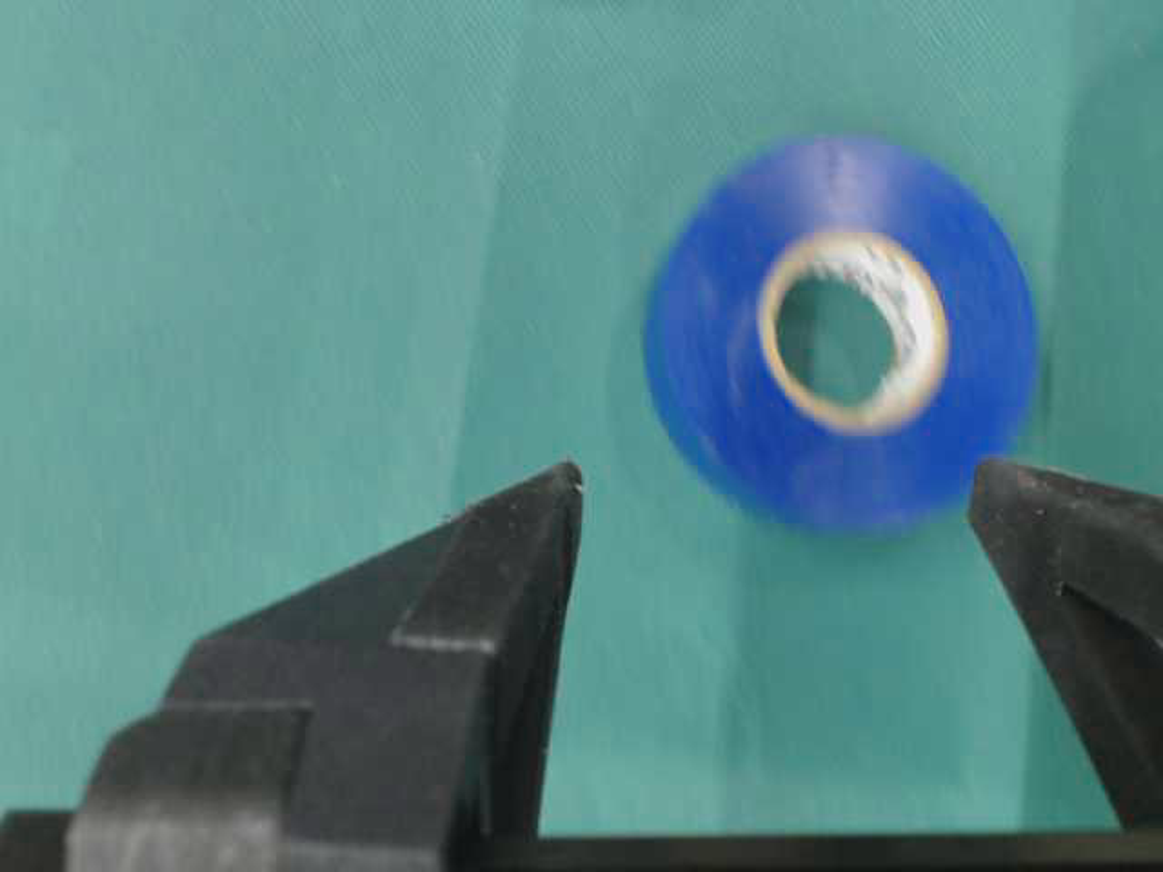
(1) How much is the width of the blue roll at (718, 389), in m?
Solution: roughly 0.074 meters
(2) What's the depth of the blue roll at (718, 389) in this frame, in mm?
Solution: That's 221 millimeters.
